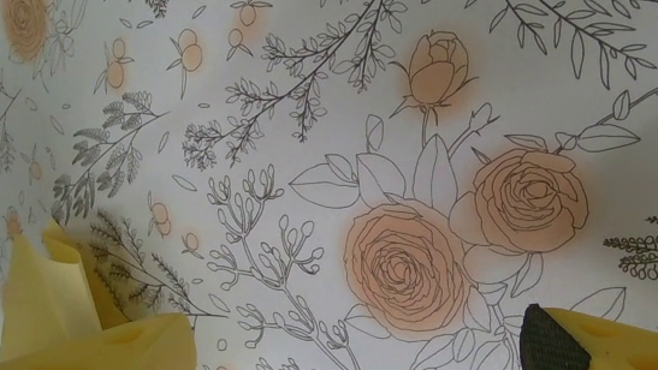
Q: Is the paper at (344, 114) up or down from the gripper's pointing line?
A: Up.
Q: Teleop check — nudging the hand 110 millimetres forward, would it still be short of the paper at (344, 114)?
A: Nope.
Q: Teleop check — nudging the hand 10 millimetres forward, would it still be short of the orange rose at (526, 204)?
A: Yep.
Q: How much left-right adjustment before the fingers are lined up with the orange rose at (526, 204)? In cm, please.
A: Right by 4.1 centimetres.
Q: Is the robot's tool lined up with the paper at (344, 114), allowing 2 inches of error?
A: Yep.
